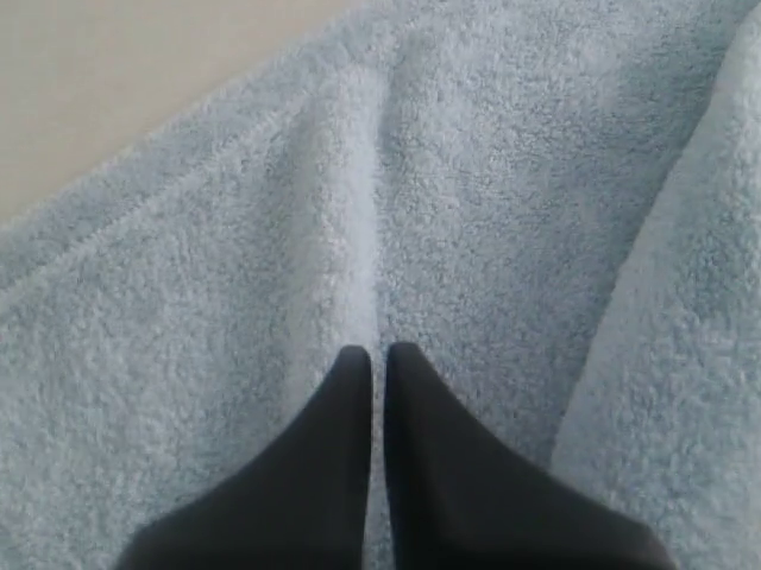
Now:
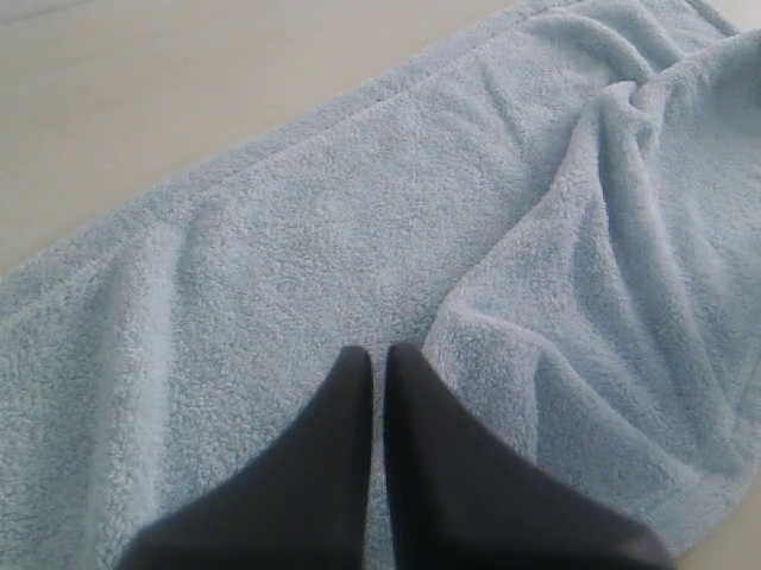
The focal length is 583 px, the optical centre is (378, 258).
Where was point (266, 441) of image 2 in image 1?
[507, 385]
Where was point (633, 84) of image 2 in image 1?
out of view
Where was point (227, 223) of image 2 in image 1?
[445, 70]
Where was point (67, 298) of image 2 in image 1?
[244, 162]
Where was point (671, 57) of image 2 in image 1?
out of view
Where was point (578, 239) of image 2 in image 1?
out of view
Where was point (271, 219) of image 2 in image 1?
[502, 67]
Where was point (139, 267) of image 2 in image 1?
[332, 126]
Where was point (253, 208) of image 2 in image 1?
[479, 49]
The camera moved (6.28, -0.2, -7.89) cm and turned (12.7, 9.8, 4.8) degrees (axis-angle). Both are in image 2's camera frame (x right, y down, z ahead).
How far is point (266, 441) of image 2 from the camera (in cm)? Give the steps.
Match in image 1: (507, 385)
Lens distortion: small
With the camera's turn undone = (507, 385) rotated by (-12.7, -9.8, -4.8) degrees = (427, 517)
Disparity in x = 427 − 266 = 161 px
Pixels from centre = 427 − 378 = 49 px
Depth = (focal length × move right − pixels from centre × move ahead) ÷ disparity = (583 × 6.28 − 49 × (-7.89)) ÷ 161 = (3661.24 − (-386.61)) ÷ 161 = 4047.85 ÷ 161 = 25.1 cm
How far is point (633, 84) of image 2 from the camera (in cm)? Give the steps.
Match in image 1: out of view, so can't triangulate
Estimated depth ≈ 41.7 cm
